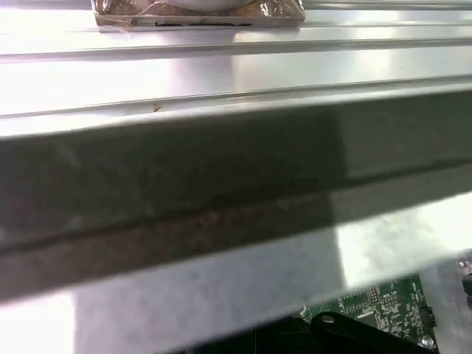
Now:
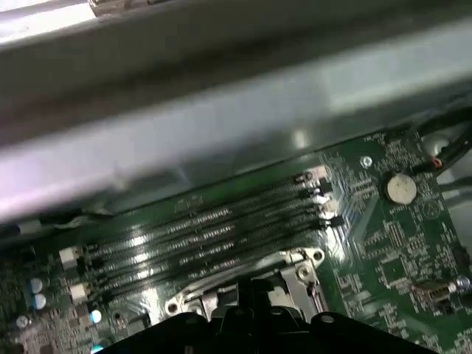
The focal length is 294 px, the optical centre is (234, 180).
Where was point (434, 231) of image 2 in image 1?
[405, 290]
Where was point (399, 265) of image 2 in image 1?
[372, 319]
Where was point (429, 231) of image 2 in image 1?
[401, 290]
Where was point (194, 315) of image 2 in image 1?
on the gripper
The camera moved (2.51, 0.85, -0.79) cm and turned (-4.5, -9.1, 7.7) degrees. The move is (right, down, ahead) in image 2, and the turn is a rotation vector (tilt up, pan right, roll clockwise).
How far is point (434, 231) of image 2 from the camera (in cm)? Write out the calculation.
In image 1: (405, 290)
Lens distortion: small
Corrected for the turn = (405, 290) rotated by (4.5, 9.1, -7.7) degrees = (483, 247)
Parallax in x = 483 - 434 = 49 px
Pixels from centre = 483 - 234 = 249 px
Depth = (focal length · move right - pixels from centre · move ahead) / parallax = (294 · 2.51 - 249 · (-0.79)) / 49 = (737.94 - (-196.71)) / 49 = 934.65 / 49 = 19.1 cm
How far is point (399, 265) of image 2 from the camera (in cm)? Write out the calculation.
In image 1: (372, 319)
Lens distortion: small
Corrected for the turn = (372, 319) rotated by (4.5, 9.1, -7.7) degrees = (446, 280)
Parallax in x = 446 - 399 = 47 px
Pixels from centre = 446 - 234 = 212 px
Depth = (focal length · move right - pixels from centre · move ahead) / parallax = (294 · 2.51 - 212 · (-0.79)) / 47 = (737.94 - (-167.48)) / 47 = 905.42 / 47 = 19.3 cm
